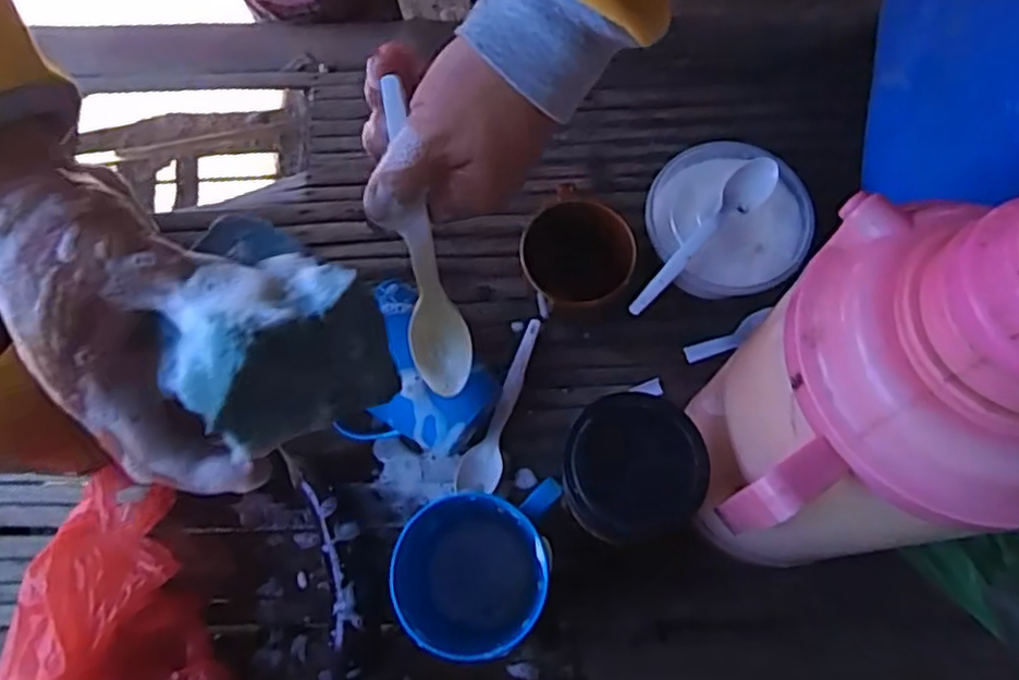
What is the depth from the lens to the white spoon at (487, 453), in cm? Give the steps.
Edges: (540, 322), (457, 491)
Physical span across the view ≈ 14.1 cm
Span in the image = √((540 - 457)² + (491 - 322)²) = 188 px
Focal length ≈ 740 px
Distance from the camera = focal length · physical span / span in the image = 740 · 14.1 / 188 = 55.5 cm
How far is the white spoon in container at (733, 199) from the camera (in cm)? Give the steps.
Edges: (628, 308), (779, 171)
Physical span across the view ≈ 14.6 cm
Span in the image = √((779 - 628)² + (308 - 171)²) = 204 px
Distance from the camera = focal length · physical span / span in the image = 740 · 14.6 / 204 = 53.0 cm
